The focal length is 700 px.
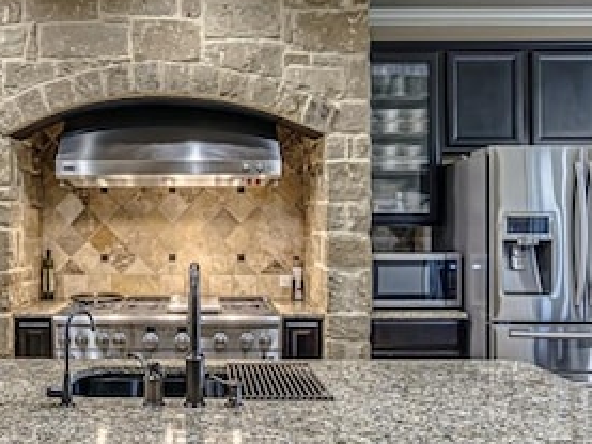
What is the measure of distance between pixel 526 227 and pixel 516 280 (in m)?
0.27

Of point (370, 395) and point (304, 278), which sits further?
point (304, 278)

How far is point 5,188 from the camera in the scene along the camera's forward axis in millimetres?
3533

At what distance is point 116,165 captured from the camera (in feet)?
12.1

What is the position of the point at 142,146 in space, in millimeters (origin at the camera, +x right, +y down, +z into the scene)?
(-835, -408, 3713)

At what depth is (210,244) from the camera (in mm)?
4384

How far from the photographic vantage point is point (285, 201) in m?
4.47

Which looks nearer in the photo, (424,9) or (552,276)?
(552,276)

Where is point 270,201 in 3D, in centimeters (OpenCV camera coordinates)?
(-18, -13, 445)

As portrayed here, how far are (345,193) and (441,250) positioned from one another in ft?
2.91

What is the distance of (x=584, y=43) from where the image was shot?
4352mm

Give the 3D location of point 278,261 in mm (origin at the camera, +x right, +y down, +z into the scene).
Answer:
(-123, 250, 4444)

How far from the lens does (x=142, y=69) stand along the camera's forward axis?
3564 mm

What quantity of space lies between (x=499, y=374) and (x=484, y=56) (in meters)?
2.51

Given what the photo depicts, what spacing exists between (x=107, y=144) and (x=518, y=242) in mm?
2182

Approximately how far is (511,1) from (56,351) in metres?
3.38

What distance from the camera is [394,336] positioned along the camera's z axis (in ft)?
12.6

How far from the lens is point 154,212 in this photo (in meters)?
4.34

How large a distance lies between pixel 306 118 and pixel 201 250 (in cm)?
116

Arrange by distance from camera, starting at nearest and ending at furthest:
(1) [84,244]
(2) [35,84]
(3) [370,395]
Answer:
1. (3) [370,395]
2. (2) [35,84]
3. (1) [84,244]

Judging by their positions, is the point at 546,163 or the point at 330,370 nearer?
the point at 330,370

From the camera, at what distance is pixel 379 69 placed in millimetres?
4263

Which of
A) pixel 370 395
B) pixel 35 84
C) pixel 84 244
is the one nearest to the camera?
pixel 370 395
